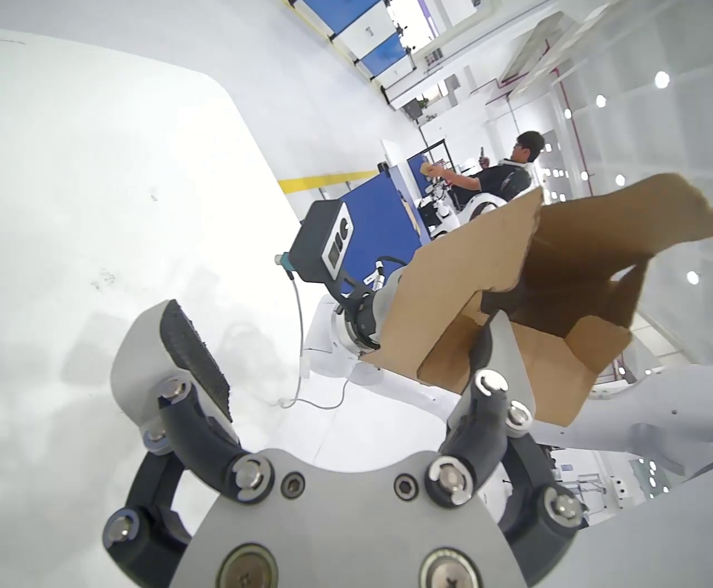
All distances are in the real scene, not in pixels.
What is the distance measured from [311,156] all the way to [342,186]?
1.516 feet

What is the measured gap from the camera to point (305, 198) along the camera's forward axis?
2026 mm

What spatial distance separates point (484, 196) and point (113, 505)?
2.542 m

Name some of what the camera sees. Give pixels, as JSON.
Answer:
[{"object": "carton", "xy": [467, 279]}]

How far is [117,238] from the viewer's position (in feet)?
0.950

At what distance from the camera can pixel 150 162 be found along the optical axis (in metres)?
0.348

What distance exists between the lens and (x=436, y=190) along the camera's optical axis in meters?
1.989

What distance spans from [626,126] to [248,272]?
24.268 ft

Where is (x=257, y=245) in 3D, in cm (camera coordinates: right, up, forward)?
(-16.2, 10.0, 47.6)

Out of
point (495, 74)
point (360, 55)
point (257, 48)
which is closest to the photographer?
point (257, 48)

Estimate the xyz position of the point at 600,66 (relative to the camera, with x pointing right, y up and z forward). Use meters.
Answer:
(4.745, 4.404, 4.348)

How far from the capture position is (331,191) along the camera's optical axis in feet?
8.090

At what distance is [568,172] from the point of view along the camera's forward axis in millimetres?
5956

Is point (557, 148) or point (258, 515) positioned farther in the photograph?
point (557, 148)

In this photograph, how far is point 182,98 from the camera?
0.425 meters

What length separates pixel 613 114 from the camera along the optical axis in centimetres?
459.8

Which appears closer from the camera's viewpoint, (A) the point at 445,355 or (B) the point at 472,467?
(B) the point at 472,467

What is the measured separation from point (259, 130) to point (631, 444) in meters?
2.245
